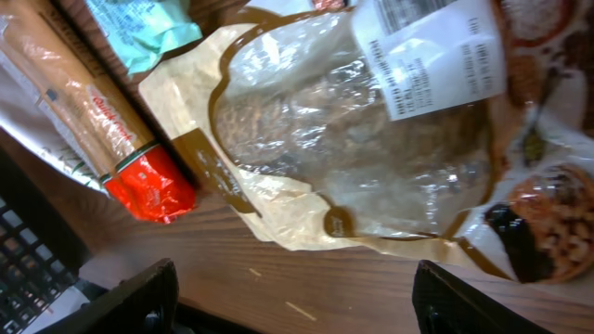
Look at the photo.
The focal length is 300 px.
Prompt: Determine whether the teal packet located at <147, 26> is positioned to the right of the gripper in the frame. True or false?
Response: false

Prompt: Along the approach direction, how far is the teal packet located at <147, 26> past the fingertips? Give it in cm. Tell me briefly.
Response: 9.2 cm more.

